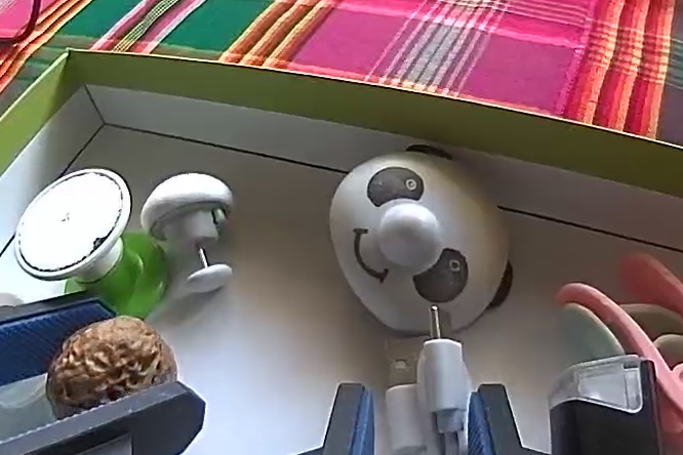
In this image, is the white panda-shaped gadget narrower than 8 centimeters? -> Yes
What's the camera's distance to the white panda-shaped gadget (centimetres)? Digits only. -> 13.7
